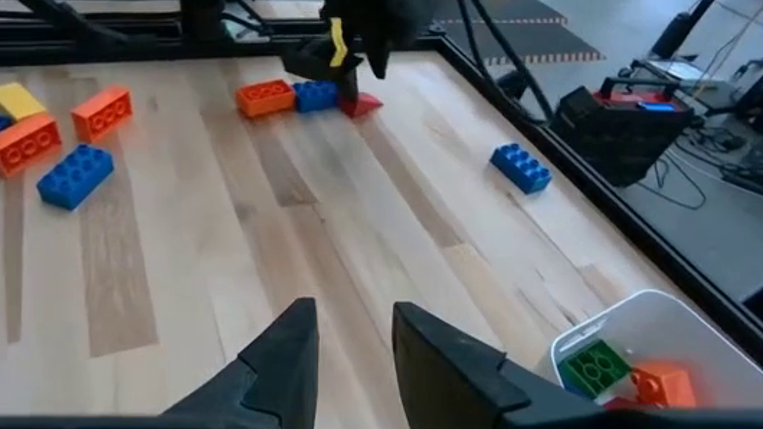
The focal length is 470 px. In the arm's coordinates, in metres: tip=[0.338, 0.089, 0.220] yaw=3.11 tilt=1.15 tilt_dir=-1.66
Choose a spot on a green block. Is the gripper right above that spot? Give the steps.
Green block: at (596, 367)
Going straight down, the gripper lands: below the picture
Gap right in the picture ~ 0.227 m
Gap up in the picture ~ 0.115 m
Picture right, in the arm's axes = (cos(yaw), sin(yaw)) = (cos(3.11), sin(3.11)) = (-1.000, 0.032)
Picture up, in the arm's axes = (-sin(yaw), cos(yaw)) = (-0.032, -1.000)
Move = gap right * picture right + gap up * picture up = 0.227 * (-1.000, 0.032) + 0.115 * (-0.032, -1.000) = (-0.231, -0.108) m
Goal = tip + move = (0.338, 0.089) + (-0.231, -0.108) = (0.107, -0.019) m
Distance to move = sqrt((-0.231)**2 + (-0.108)**2) = 0.255 m
Lined up (within 0.02 m)? 0.255 >= 0.02, so no
